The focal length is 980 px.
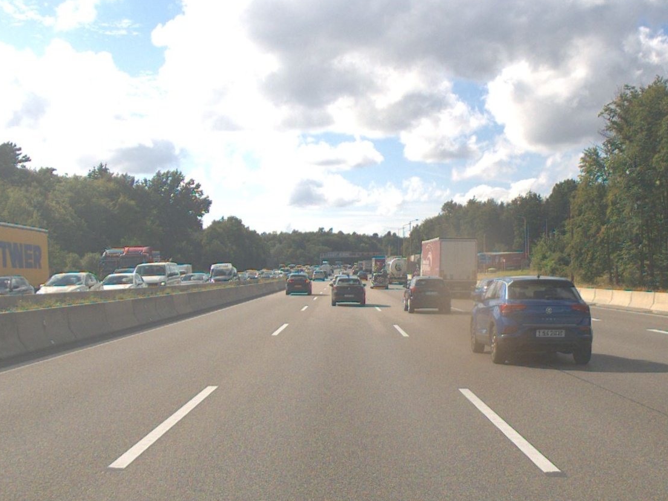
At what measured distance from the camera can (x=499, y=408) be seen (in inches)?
448

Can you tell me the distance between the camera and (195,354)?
19.2 metres

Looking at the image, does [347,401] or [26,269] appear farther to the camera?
[26,269]

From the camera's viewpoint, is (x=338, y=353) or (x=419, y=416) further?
(x=338, y=353)

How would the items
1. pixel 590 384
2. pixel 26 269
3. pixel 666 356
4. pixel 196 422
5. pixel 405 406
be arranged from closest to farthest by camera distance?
1. pixel 196 422
2. pixel 405 406
3. pixel 590 384
4. pixel 666 356
5. pixel 26 269

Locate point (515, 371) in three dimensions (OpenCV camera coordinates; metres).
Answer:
(3.02, 1.91, 16.08)

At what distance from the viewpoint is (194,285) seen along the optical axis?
49.4 metres

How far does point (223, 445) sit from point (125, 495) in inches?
81.9

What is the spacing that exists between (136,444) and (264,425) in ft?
5.58

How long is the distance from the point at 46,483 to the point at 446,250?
57.5 m

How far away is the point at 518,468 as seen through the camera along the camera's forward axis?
7832 mm

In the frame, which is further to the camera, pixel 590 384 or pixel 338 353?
pixel 338 353

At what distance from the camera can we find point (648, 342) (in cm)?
2284

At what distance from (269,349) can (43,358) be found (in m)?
4.55

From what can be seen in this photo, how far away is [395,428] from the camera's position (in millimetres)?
9851

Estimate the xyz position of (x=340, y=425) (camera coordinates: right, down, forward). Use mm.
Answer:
(73, 1737, 10153)

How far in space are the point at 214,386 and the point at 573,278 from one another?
6.51m

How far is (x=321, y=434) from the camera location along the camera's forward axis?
950 cm

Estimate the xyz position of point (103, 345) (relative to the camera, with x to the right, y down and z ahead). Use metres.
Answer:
(-5.08, 2.00, 21.59)

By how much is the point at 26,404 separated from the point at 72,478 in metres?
4.67

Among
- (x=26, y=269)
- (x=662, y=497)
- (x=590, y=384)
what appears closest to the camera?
(x=662, y=497)

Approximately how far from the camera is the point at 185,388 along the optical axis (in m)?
13.4

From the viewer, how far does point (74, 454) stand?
27.5ft
